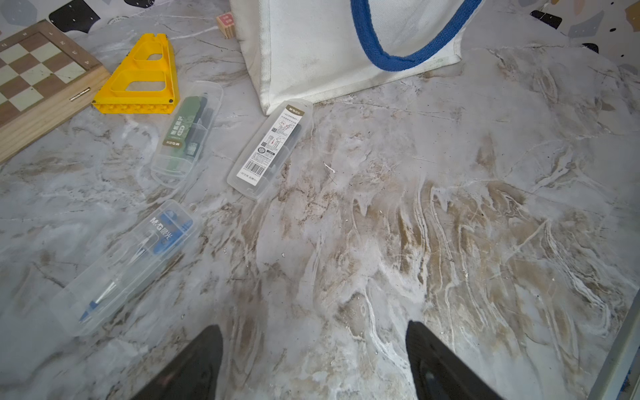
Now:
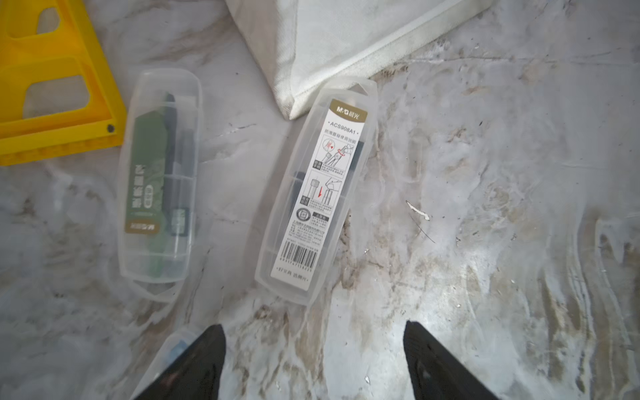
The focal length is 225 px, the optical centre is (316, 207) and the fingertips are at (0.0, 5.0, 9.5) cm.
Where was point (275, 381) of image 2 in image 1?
[223, 247]
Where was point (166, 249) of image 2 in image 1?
[181, 157]
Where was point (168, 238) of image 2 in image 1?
[183, 155]
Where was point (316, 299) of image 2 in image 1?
[261, 202]
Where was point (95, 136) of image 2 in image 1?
[161, 103]
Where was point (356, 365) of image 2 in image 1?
[278, 245]
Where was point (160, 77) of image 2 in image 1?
[203, 85]
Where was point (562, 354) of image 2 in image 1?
[409, 258]
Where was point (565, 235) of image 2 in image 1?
[413, 192]
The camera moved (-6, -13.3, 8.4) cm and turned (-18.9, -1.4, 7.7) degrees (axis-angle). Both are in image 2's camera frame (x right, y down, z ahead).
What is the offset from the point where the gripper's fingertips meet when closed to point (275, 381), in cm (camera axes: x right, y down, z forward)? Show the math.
In image 1: (223, 247)
Lens distortion: small
Without the rotation = (223, 247) rotated by (18.9, 1.4, -7.7) degrees = (232, 184)
Disparity in y = 184 - 381 = -197 px
Pixels from centre = 184 - 207 = -23 px
Depth = (focal length · move down - pixels from centre · move ahead) / disparity = (225 · (-13.3) - (-23) · 8.4) / (-197) = (-2992.5 - (-193.2)) / (-197) = -2799.3 / (-197) = 14.2 cm
Right of the camera ≈ -2.6 cm
Down from the camera ≈ 10.3 cm
Offset = (right, down, depth) - fingertips = (-2.6, 10.3, 14.2) - (0.0, 5.0, 9.5) = (-2.6, 5.3, 4.7) cm
Between the fingers? no
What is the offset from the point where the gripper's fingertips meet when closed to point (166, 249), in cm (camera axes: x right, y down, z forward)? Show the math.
In image 1: (181, 157)
Lens distortion: small
Without the rotation = (181, 157) rotated by (18.9, 1.4, -7.7) degrees = (161, 93)
Disparity in y = 93 - 249 = -156 px
Pixels from centre = 93 - 207 = -114 px
Depth = (focal length · move down - pixels from centre · move ahead) / disparity = (225 · (-13.3) - (-114) · 8.4) / (-156) = (-2992.5 - (-957.6)) / (-156) = -2034.9 / (-156) = 13.0 cm
Right of the camera ≈ -8.7 cm
Down from the camera ≈ 2.2 cm
Offset = (right, down, depth) - fingertips = (-8.7, 2.2, 13.0) - (0.0, 5.0, 9.5) = (-8.7, -2.8, 3.5) cm
Between the fingers? no
